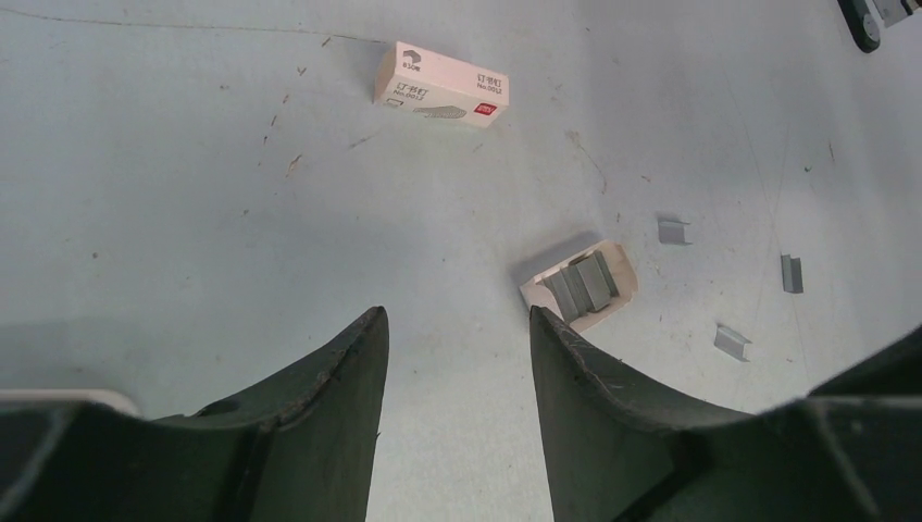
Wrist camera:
Tell me the distance from the viewpoint to the small cardboard box seen at column 431, row 84. Give it in mm. Just the number. 192
How much jaw opening does the small cardboard box seen at column 431, row 84 require? Give it in mm. Just the number. 27
So how long's the small cardboard box seen at column 431, row 84? Give it in mm. Just the number. 57
